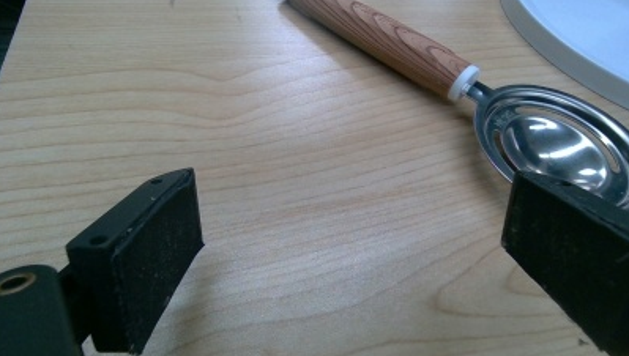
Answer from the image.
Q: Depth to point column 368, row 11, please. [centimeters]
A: 17.2 cm
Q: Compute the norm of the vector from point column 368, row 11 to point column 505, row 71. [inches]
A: 3.3 in
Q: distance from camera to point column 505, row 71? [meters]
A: 0.187 m
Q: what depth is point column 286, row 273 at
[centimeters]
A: 11.0 cm
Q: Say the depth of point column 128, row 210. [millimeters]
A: 71 mm
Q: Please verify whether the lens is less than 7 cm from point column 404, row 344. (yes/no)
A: No
